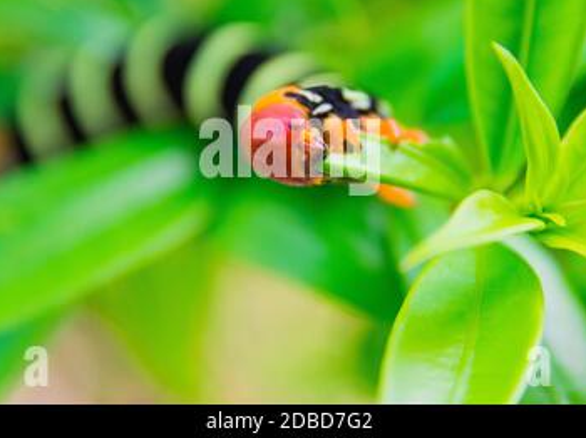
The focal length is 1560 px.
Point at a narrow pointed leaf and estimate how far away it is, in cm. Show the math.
Pixel: (533, 129)
Opposite edges: (506, 49), (543, 204)
Span in the image = √((543 - 506)² + (204 - 49)²) = 159 px
Physical span ≈ 1.8 cm
Distance = focal length · physical span / span in the image = 1560 · 1.8 / 159 = 17.7 cm
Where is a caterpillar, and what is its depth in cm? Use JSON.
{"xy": [183, 94], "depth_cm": 24.1}
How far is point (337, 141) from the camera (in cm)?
17.5
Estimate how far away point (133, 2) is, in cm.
26.8
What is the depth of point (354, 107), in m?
0.187
